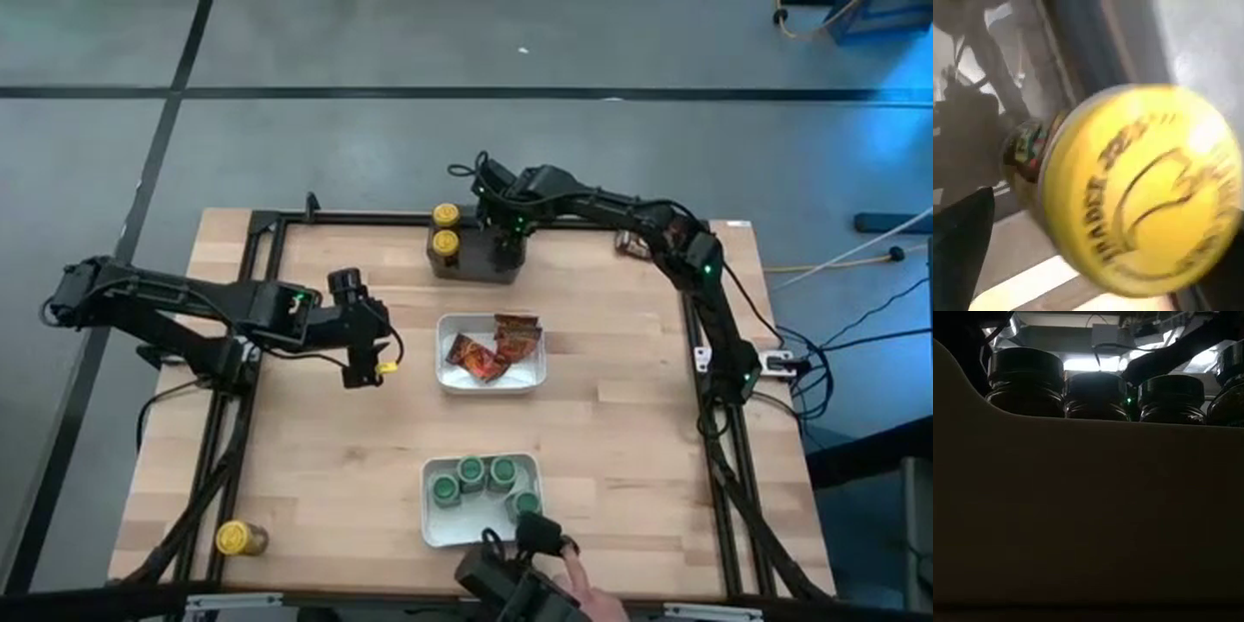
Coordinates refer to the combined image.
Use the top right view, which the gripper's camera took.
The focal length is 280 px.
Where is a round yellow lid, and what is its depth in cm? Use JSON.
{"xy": [1146, 180], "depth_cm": 6.2}
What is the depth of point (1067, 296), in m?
0.189
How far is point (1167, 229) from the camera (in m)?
0.065
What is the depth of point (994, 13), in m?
0.153
